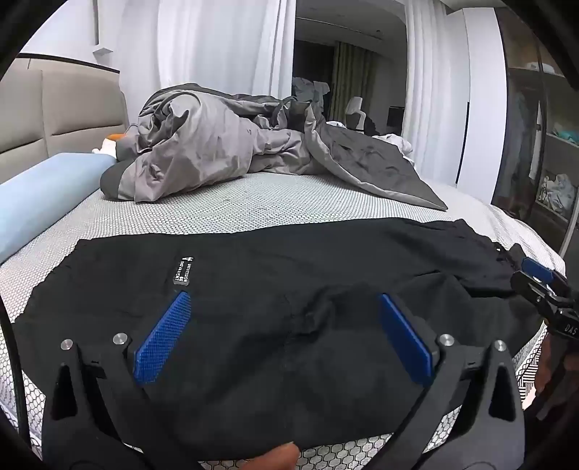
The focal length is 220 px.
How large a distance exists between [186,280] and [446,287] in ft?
1.292

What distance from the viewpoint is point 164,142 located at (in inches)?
20.72

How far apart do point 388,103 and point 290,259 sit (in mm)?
4706

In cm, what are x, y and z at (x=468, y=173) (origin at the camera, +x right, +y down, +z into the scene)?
(181.7, -55.1, 157.6)

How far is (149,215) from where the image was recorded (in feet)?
1.694

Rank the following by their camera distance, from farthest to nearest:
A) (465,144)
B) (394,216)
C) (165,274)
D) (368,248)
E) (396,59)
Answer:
(396,59), (465,144), (394,216), (368,248), (165,274)

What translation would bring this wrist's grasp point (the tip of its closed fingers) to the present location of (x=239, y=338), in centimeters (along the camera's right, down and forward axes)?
(-4.8, 8.3, 8.8)

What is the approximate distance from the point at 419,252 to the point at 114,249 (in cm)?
61.4

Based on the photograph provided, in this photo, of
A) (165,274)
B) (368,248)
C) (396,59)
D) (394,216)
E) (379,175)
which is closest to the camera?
(165,274)

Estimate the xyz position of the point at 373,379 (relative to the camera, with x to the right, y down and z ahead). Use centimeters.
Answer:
(8.5, 14.2, 16.3)

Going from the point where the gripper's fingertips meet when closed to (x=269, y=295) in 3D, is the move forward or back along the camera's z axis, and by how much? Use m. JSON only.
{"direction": "forward", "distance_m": 0.162}

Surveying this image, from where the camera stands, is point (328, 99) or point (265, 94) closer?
point (265, 94)

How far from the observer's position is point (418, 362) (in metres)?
0.068

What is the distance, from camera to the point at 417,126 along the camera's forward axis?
6.122ft

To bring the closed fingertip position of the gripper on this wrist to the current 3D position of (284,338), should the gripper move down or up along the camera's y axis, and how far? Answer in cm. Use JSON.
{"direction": "down", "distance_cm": 8.2}

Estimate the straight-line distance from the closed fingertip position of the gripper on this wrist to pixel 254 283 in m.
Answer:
0.195

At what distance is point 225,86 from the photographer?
1.644m

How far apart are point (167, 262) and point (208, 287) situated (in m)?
0.102

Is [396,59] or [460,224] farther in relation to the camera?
[396,59]

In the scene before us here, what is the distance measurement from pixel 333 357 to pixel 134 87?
7.693 ft

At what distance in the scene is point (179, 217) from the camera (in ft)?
1.714

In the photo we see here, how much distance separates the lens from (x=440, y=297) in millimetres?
249

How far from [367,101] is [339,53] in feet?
4.062

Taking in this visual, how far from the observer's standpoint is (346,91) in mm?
3919

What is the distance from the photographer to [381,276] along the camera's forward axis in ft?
1.141

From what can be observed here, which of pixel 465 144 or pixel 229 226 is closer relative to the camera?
pixel 229 226

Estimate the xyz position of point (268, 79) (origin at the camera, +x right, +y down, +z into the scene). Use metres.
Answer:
(-0.126, -1.277, 1.585)
